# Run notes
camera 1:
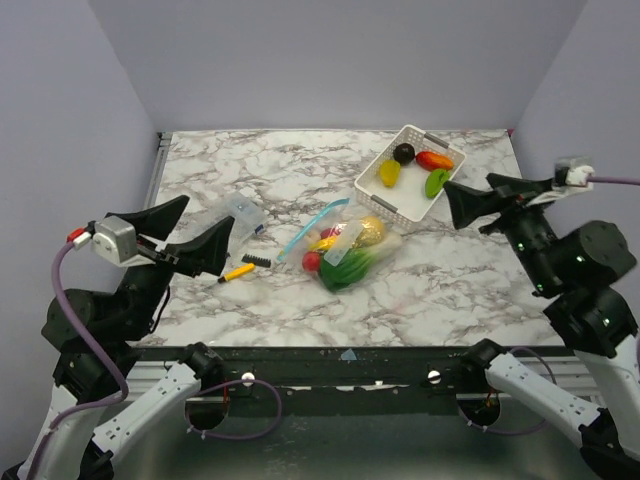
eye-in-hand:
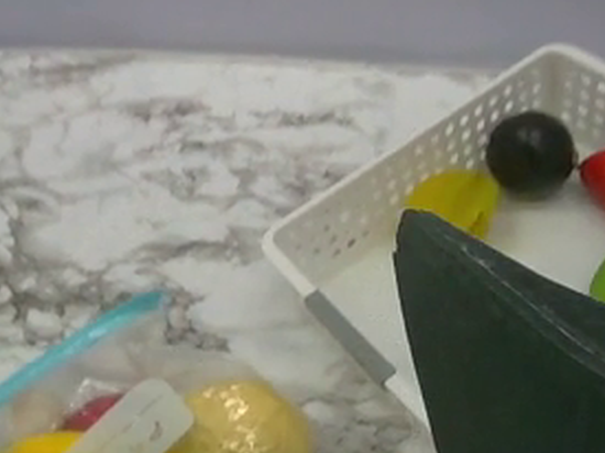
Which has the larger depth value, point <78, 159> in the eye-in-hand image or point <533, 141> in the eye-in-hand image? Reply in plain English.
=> Point <78, 159> in the eye-in-hand image is further away.
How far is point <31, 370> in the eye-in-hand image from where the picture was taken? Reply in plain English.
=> 57.5 cm, roughly.
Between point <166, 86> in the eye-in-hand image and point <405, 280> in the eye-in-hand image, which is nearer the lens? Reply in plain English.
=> Point <405, 280> in the eye-in-hand image is in front.
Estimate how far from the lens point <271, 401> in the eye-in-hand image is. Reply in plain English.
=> Around 51.7 cm.
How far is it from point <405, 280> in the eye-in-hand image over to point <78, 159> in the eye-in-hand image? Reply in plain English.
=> 72.9 cm or so.
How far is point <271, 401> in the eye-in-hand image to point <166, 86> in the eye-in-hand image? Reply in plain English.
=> That's roughly 45.7 cm.
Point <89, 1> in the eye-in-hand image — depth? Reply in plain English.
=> I'd estimate 89.6 cm.
